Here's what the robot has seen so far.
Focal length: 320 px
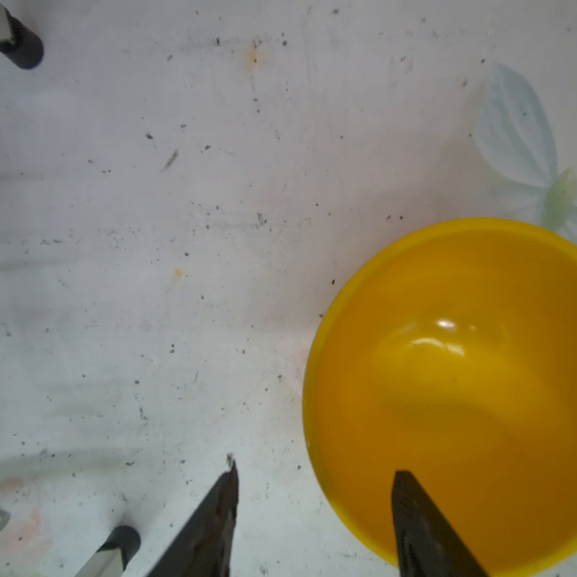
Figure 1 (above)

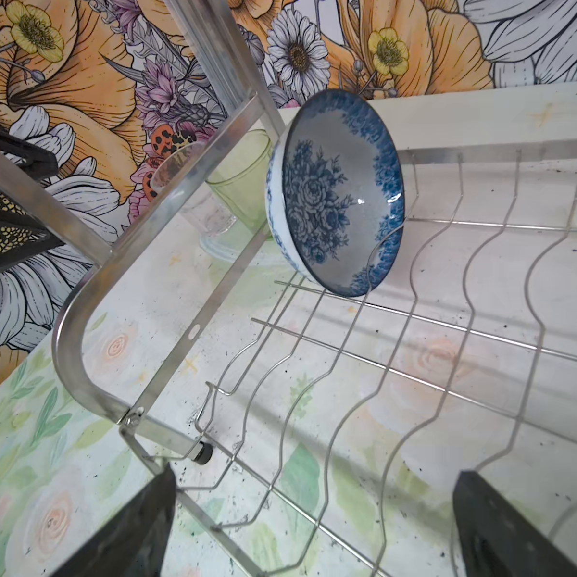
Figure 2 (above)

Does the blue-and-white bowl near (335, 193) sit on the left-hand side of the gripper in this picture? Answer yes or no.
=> No.
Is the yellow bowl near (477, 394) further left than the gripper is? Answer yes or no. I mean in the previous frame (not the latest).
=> No.
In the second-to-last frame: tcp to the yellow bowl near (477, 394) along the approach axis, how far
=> About 5.4 cm.
